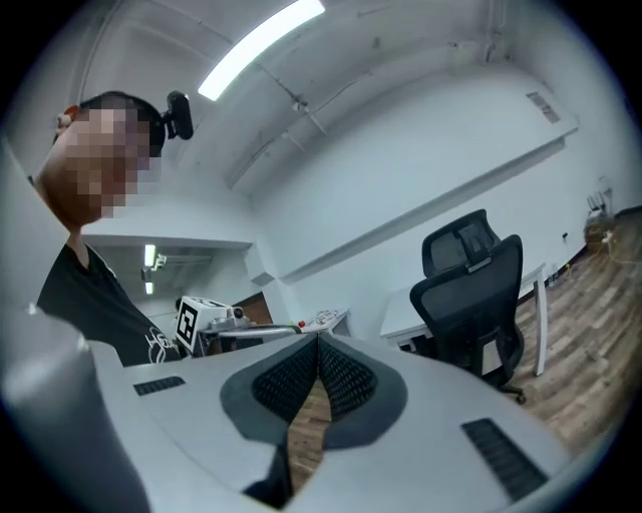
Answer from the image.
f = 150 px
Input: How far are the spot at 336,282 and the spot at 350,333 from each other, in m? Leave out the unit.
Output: 0.69
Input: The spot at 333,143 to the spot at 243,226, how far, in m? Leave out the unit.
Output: 1.72
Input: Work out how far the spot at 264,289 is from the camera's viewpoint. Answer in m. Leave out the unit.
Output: 2.28
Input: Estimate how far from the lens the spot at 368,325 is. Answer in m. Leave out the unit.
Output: 1.70
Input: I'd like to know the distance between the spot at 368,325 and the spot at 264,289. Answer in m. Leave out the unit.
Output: 1.61
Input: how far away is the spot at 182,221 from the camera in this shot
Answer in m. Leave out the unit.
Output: 1.34
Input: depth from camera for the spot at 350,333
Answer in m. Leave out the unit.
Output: 1.79
